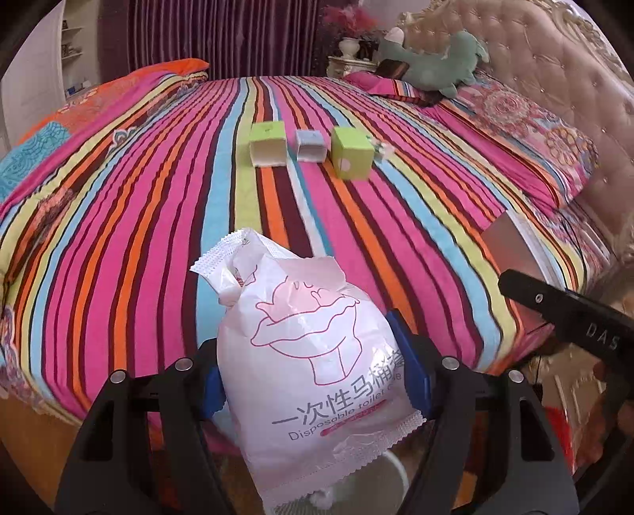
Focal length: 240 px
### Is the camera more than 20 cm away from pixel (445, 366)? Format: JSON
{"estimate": false}

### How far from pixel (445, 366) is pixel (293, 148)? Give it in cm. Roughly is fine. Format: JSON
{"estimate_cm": 41}

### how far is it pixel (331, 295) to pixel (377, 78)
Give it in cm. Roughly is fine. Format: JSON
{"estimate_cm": 123}

